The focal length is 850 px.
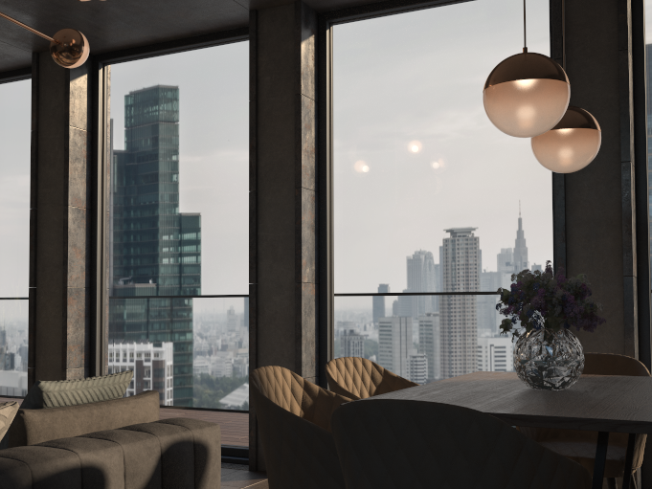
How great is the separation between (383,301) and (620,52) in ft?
6.47

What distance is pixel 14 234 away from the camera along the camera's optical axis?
6727 millimetres

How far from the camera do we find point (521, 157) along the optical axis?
5.11 m

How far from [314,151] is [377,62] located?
70 cm

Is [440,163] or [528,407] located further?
[440,163]

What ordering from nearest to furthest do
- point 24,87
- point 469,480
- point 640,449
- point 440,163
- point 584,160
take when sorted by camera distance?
point 469,480, point 584,160, point 640,449, point 440,163, point 24,87

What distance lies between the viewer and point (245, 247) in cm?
583

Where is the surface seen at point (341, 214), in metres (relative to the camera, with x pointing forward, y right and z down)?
(5.55, 0.10, -0.19)

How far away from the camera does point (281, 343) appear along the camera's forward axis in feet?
17.6

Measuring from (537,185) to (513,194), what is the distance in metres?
0.15

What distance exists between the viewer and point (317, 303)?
5502 millimetres

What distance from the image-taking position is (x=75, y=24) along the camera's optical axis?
5.79 m

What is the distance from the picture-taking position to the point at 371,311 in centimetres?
542

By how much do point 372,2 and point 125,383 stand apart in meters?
3.28

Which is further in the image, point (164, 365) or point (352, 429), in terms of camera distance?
point (164, 365)

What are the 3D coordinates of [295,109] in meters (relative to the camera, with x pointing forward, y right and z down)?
(5.41, -0.20, -0.86)

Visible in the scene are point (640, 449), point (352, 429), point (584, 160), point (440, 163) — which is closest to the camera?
point (352, 429)

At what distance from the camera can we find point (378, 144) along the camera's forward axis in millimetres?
5483

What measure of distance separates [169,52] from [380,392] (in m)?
3.69

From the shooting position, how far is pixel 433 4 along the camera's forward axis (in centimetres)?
540

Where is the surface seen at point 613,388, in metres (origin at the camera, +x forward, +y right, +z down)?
(2.75, 0.91, 0.46)

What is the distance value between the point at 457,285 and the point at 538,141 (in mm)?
2219
